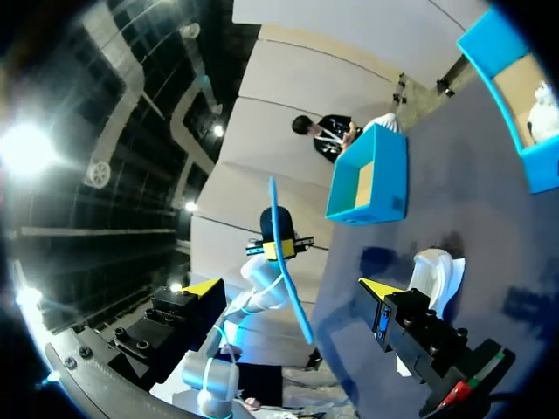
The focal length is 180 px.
Between the spot at x=171, y=160 and the spot at x=415, y=209, what's closest to the camera? Reply in plain English.

I'd say the spot at x=415, y=209.

Between the spot at x=139, y=212 and the spot at x=300, y=176, what's closest to the camera? Reply in plain English.

I'd say the spot at x=300, y=176.

Between the spot at x=254, y=142 and the spot at x=176, y=92, what's closest to the camera? Reply in plain English.

I'd say the spot at x=254, y=142.

What's the depth to the spot at x=334, y=188? Reply in plain English.

Approximately 0.8 m.

If I drew a straight line from the spot at x=415, y=209 to the spot at x=139, y=212, how long would it be? Reply in plain English.

They're about 5.2 m apart.

